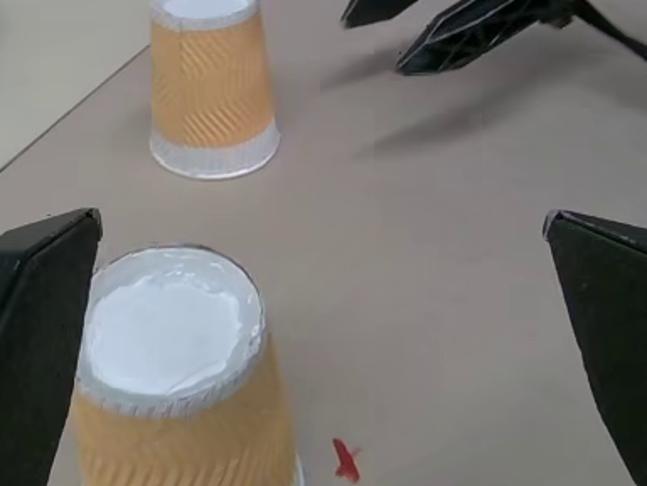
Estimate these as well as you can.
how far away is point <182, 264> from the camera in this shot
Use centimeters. 18.2
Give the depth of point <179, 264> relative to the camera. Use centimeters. 18.2
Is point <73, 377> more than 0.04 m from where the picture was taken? Yes.
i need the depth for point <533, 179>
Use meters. 0.326
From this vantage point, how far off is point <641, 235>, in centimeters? 8.8
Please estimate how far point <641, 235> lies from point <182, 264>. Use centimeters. 12.3
